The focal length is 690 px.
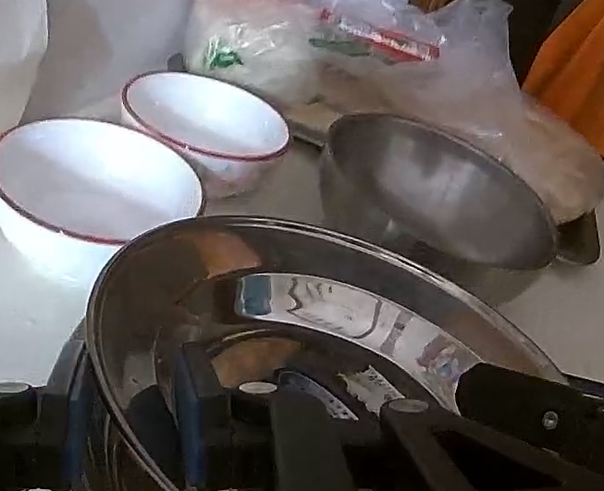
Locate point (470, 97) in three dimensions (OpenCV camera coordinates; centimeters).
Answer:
(10.7, -8.9, 41.6)

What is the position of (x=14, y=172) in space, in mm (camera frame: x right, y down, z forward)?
(-116, -29, 264)

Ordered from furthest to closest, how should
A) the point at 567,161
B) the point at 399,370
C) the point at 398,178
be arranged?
the point at 567,161 > the point at 398,178 > the point at 399,370

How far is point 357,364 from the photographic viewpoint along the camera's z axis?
22.7 cm

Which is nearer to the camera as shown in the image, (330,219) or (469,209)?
(330,219)

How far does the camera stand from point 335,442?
9.0 centimetres

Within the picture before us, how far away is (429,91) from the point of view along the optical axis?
41.4 centimetres

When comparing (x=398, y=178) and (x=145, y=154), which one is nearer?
(x=145, y=154)

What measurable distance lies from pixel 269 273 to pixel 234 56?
210mm

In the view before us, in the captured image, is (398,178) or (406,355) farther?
(398,178)

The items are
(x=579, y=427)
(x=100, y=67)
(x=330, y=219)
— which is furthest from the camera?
(x=100, y=67)

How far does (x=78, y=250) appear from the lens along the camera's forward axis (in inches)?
9.18

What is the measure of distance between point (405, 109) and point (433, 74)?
1.14 inches

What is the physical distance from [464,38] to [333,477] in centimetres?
41.1

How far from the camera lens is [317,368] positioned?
21.9 centimetres

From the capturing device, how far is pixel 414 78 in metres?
0.411

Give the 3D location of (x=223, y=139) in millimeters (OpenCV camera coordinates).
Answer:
(-42, -57, 368)

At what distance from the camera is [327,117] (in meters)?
0.420

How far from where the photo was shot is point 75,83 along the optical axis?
0.370 m

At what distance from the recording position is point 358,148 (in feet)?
1.126

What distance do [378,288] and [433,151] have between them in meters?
0.149

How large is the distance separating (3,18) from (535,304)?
312 mm

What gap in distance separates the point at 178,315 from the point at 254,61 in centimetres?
23.9
